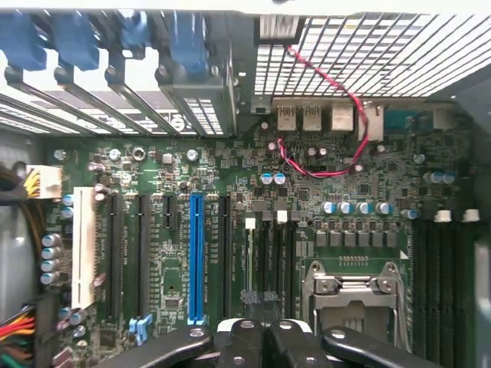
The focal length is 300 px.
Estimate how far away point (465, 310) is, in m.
0.223
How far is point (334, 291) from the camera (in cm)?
22.3
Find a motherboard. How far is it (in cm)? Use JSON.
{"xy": [210, 229], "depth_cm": 22.7}
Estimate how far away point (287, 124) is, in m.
0.213
